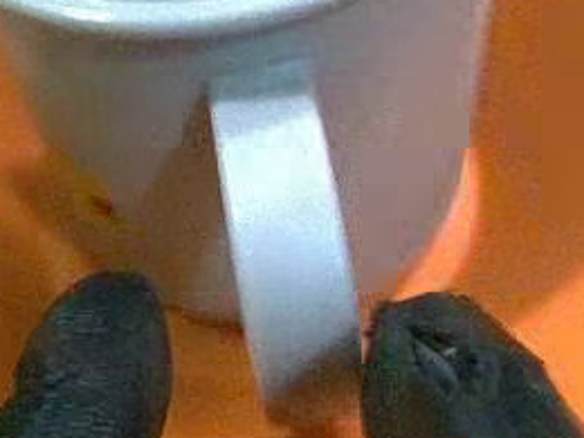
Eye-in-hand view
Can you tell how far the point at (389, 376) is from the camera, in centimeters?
8.6 cm
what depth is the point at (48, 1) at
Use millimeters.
102 mm
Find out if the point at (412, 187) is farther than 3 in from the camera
yep
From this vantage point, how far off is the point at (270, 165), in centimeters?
10.1 cm
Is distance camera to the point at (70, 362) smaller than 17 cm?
yep
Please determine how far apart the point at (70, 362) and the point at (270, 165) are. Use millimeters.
35 mm
